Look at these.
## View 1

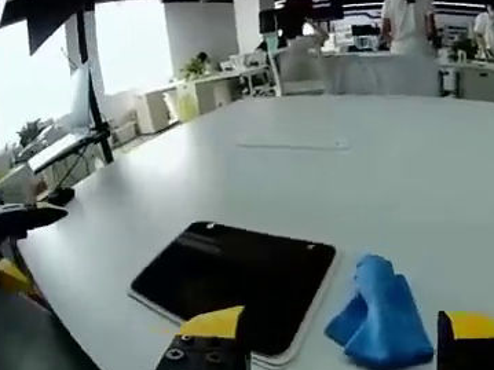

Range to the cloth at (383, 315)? Roughly 19.2 cm from the viewpoint.
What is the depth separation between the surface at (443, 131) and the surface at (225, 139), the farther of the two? The surface at (225, 139) is farther by 26.4 cm.
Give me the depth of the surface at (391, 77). 103.7 cm, roughly.
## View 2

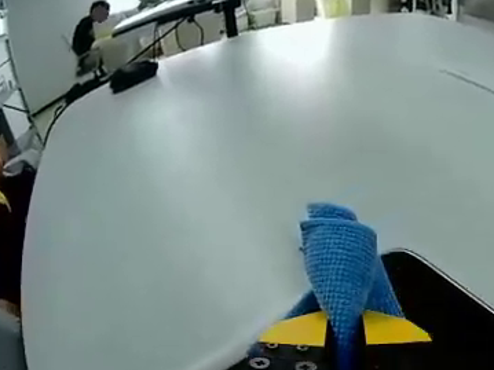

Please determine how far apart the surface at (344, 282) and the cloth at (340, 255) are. Roughly 1.1 cm in a straight line.
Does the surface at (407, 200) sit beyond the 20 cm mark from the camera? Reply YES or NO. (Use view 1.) YES
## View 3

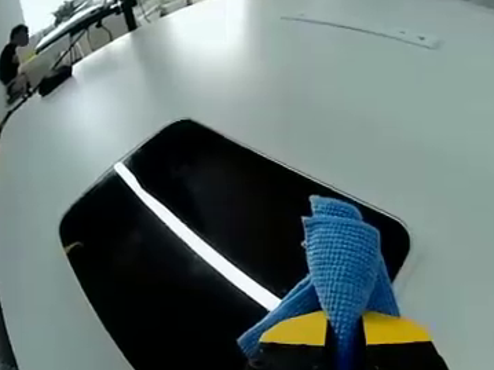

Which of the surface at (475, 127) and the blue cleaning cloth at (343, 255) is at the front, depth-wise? Should be the blue cleaning cloth at (343, 255).
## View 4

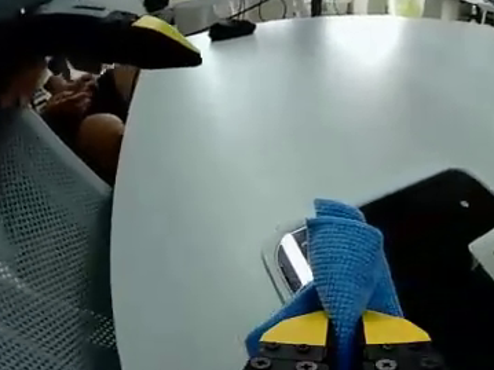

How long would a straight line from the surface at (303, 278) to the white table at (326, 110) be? ~18.0 cm
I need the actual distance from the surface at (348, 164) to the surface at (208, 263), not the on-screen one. ~12.3 cm
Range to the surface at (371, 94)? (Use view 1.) I'd estimate 111.5 cm.
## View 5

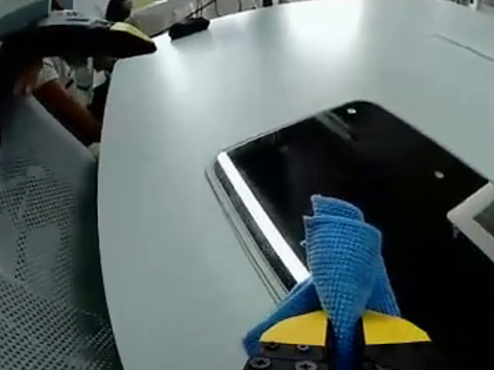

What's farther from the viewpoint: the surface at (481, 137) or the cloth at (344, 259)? The surface at (481, 137) is more distant.
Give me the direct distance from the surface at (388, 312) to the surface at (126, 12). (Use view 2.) ~290.4 cm
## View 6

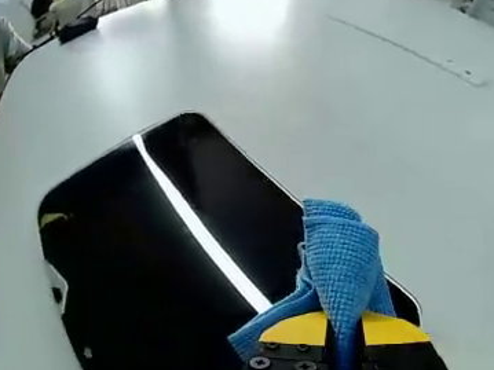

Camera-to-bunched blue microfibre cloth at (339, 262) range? It's 9.6 cm away.
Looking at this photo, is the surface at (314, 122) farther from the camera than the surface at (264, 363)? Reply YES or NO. YES
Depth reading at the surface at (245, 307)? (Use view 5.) Around 14.3 cm.
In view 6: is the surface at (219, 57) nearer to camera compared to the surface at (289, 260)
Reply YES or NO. NO
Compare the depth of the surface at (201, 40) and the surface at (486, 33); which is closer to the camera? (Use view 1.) Looks like the surface at (486, 33).
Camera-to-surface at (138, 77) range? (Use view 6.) Its depth is about 30.4 cm.
